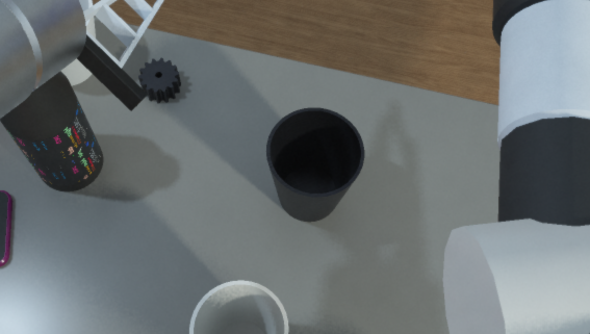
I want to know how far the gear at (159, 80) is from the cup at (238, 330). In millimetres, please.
246 mm
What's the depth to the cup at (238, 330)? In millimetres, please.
623 mm
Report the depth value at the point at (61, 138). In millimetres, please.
583 mm
